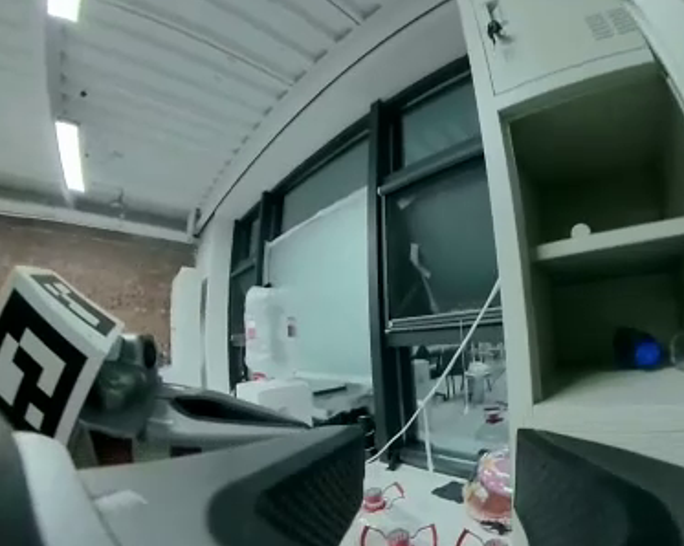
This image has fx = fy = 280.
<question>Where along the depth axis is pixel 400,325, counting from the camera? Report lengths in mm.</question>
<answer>It's 1323 mm away.</answer>
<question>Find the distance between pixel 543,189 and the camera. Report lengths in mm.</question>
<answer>It's about 559 mm away.</answer>
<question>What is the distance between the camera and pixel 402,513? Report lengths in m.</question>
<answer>Roughly 0.793 m from the viewpoint.</answer>
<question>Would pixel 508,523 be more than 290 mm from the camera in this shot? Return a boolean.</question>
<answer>true</answer>
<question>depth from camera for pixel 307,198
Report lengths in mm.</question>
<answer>Close to 2558 mm.</answer>
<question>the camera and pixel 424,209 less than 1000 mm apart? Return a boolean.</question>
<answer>false</answer>
